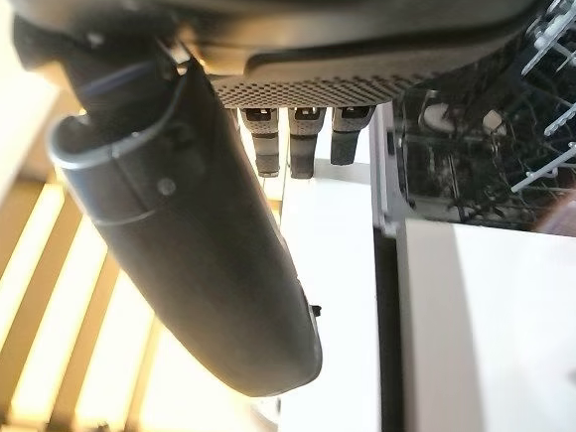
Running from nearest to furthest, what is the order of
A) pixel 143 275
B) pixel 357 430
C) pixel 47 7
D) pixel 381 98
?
1. pixel 47 7
2. pixel 143 275
3. pixel 381 98
4. pixel 357 430

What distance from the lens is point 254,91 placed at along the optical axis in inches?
2.94

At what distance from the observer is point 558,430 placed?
16.4cm

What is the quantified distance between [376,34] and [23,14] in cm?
4.9

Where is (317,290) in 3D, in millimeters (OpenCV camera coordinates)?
(16, 41, 163)

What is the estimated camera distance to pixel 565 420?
0.166 metres

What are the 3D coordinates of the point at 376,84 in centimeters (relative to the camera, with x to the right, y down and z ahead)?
(2.1, -3.1, 7.4)

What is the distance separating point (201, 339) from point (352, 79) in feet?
0.229

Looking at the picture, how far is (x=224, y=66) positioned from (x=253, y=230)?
3.1 cm

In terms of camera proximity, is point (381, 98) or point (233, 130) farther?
point (381, 98)

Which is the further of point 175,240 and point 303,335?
point 303,335

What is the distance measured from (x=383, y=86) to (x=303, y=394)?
144 mm

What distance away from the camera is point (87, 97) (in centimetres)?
4.6

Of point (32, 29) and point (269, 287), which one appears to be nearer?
point (32, 29)

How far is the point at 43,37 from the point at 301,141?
0.123 m

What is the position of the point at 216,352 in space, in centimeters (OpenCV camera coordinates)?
(-1.8, 3.3, 7.1)

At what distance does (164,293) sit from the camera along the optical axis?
0.200ft

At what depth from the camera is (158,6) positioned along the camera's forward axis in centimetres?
4.0

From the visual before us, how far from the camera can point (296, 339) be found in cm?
7.9

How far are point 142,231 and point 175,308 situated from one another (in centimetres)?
2.0

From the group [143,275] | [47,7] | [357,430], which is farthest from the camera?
[357,430]

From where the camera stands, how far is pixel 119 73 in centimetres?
4.5

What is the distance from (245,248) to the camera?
61 millimetres
